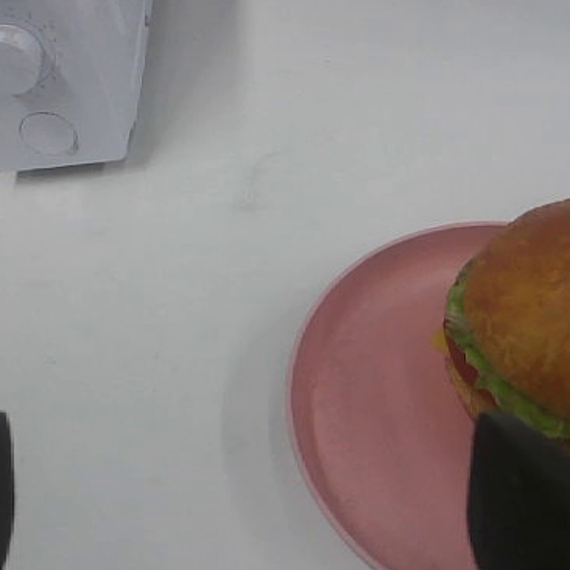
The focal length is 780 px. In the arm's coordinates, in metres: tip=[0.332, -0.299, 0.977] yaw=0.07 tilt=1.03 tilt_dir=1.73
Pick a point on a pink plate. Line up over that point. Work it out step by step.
Pink plate: at (379, 418)
Where the gripper would land: below the image
Offset right in the image ~ 0.039 m
Offset up in the image ~ 0.127 m
Image right, in the arm's axes = (cos(yaw), sin(yaw)) = (cos(0.07), sin(0.07)) = (0.998, 0.070)
Image up, in the arm's axes = (-sin(yaw), cos(yaw)) = (-0.070, 0.998)
Move = offset right * image right + offset up * image up = 0.039 * (0.998, 0.070) + 0.127 * (-0.070, 0.998) = (0.030, 0.129) m
Target = tip + move = (0.332, -0.299) + (0.030, 0.129) = (0.362, -0.170) m
Length of the move = sqrt(0.030**2 + 0.129**2) = 0.132 m
Lined up before the move (within 0.02 m)? 0.132 >= 0.02, so no
